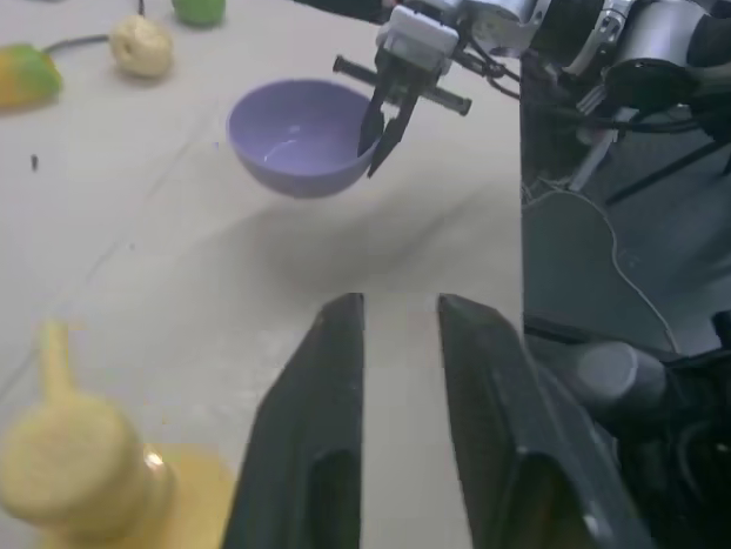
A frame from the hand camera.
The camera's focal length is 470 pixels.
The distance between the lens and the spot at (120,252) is 0.40 meters.
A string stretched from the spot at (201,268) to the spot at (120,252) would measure 0.07 meters.
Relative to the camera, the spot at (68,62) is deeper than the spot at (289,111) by 0.14 meters.
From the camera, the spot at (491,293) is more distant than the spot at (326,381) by 0.36 meters.
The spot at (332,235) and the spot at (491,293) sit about 0.16 meters from each other.
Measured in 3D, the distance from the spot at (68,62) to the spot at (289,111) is 0.33 meters.
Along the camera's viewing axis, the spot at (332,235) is 0.44 meters out.
